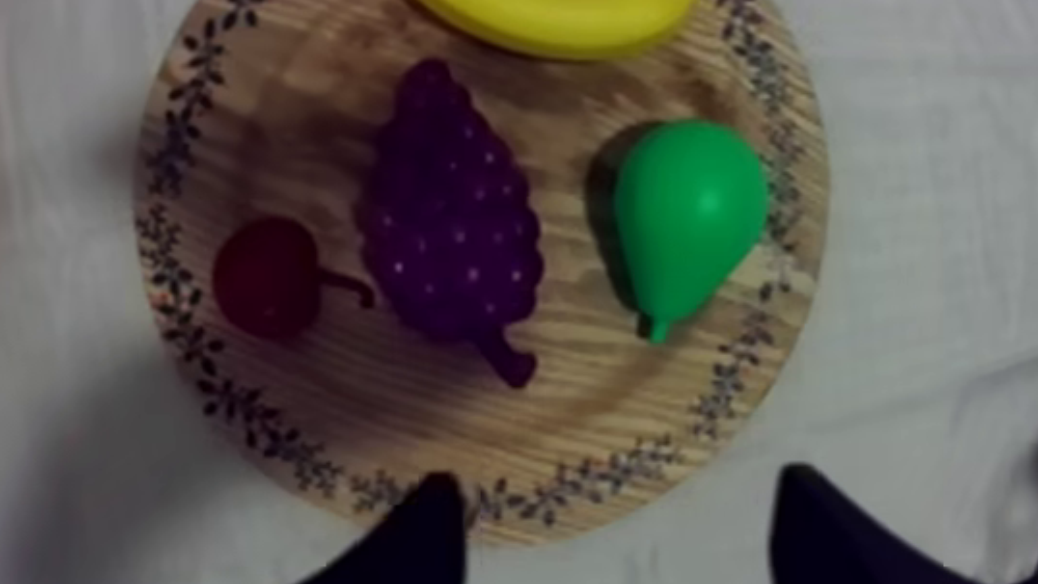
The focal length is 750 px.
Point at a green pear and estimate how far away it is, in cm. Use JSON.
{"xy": [689, 201], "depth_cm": 28.7}
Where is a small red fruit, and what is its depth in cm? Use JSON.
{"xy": [265, 278], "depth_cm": 27.2}
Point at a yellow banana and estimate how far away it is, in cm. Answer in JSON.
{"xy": [552, 0], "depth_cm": 28.7}
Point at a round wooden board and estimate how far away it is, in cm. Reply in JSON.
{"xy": [552, 394], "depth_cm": 34.7}
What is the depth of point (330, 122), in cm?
30.9
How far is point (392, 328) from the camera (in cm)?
32.9
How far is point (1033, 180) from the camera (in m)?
0.394
